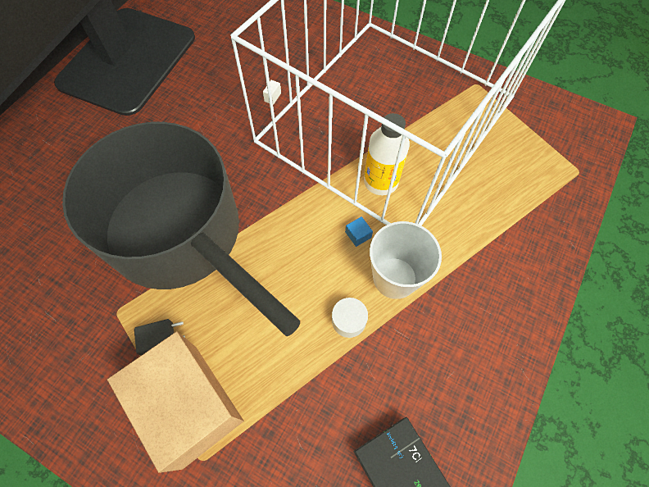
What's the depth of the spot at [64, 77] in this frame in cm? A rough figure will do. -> ~77 centimetres
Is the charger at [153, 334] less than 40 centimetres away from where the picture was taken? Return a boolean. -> False
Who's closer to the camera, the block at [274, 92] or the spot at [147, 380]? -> The spot at [147, 380]
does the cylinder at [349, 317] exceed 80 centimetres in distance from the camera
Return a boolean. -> False
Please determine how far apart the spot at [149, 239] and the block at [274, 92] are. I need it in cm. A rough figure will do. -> ~32 centimetres
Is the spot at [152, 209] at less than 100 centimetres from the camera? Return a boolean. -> True
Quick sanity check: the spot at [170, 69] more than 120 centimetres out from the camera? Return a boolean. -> False
